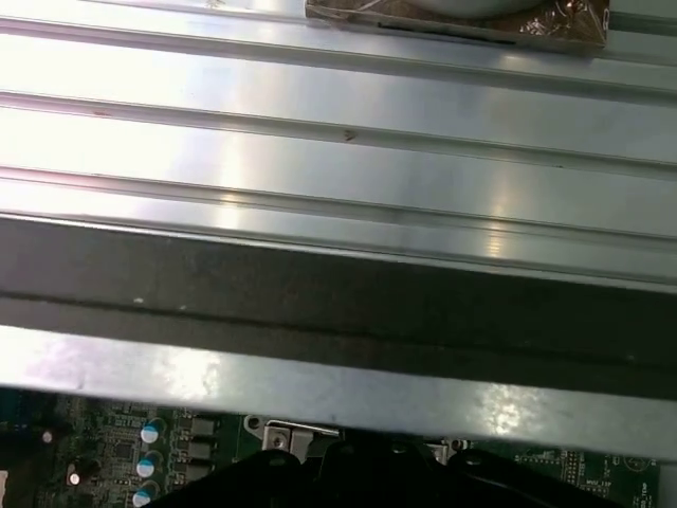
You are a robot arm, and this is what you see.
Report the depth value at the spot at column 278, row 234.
0.229 metres
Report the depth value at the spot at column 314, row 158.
0.228 metres
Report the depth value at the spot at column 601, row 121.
0.227 metres
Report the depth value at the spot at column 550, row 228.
0.232 metres
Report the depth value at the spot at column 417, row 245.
0.231 metres
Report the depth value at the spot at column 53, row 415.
0.191 metres
